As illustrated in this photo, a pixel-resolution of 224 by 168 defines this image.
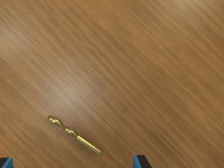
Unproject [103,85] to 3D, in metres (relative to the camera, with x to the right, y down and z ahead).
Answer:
(-0.009, 0.002, 0.187)

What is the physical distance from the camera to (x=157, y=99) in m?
0.193

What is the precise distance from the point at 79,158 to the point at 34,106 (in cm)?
7.4

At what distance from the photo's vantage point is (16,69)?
0.177 metres

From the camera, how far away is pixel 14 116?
0.174 m

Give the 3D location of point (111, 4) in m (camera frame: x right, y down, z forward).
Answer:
(-0.001, -0.088, 0.193)

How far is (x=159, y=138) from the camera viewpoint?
0.628ft

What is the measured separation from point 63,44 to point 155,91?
0.114 m

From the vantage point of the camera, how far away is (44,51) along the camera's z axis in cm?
18.2

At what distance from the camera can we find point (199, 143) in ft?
0.644

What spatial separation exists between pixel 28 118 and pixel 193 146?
7.18 inches

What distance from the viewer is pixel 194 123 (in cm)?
19.7

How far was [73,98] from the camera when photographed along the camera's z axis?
18.3 centimetres

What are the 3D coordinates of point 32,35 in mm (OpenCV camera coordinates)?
(-86, -53, 181)

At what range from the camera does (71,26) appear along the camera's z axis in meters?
0.186
